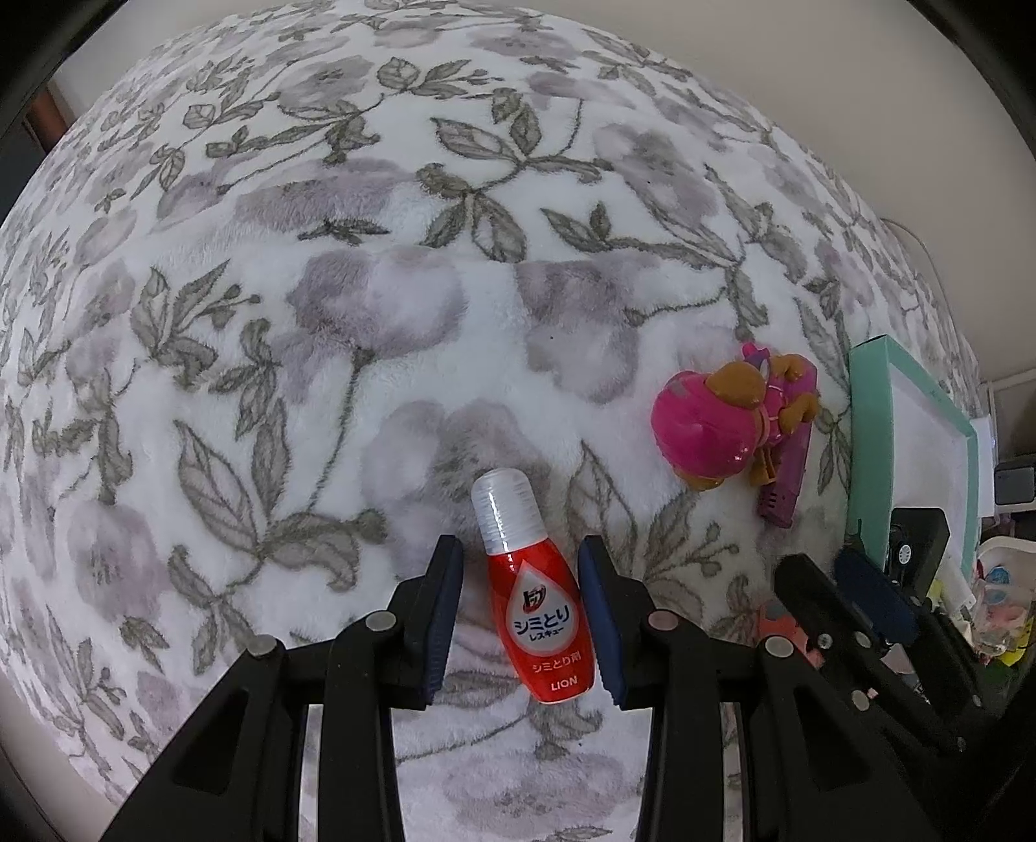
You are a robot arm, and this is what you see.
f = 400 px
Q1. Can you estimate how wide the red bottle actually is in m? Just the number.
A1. 0.024

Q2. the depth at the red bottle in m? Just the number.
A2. 0.105

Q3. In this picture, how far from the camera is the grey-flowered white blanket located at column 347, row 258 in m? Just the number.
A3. 0.129

